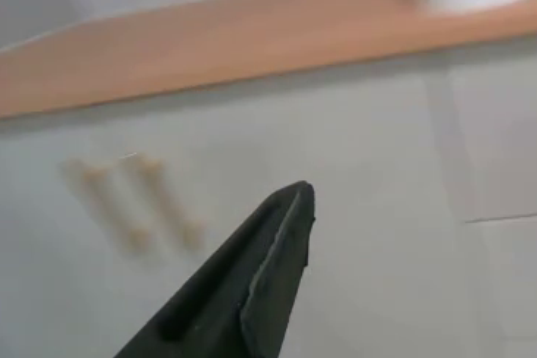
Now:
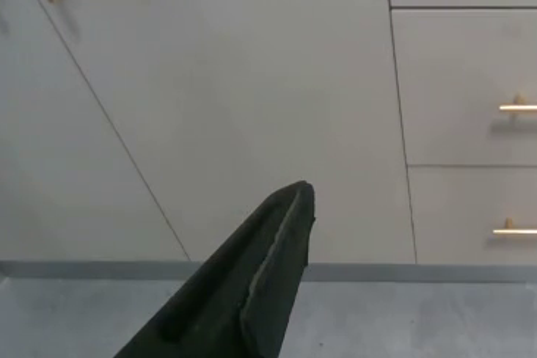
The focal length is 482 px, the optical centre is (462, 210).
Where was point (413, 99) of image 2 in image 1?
[499, 298]
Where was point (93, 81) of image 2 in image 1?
hidden
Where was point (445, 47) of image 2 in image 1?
[527, 258]
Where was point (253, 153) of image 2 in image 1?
[356, 347]
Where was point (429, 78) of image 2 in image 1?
[514, 282]
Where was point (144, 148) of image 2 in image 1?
hidden
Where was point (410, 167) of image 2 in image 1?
[500, 350]
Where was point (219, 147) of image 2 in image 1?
[326, 344]
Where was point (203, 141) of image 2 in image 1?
[313, 341]
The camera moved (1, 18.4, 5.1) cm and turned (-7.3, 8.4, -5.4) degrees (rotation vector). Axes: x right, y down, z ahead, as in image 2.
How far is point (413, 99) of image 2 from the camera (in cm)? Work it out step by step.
In image 1: (499, 298)
Lens distortion: small
With the camera's turn undone = (499, 298) rotated by (7.3, -8.4, 5.4) degrees = (423, 235)
Parallax in y = 235 - 99 = 136 px
Pixels from centre = 235 - 210 = 25 px
Depth = (focal length * move down - pixels from centre * move ahead) / parallax = (482 * 18.4 - 25 * 5.1) / 136 = (8868.8 - 127.5) / 136 = 8741.3 / 136 = 64.3 cm
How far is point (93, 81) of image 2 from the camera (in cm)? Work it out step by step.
In image 1: hidden, so can't triangulate
Depth by eye ≈ 62.4 cm
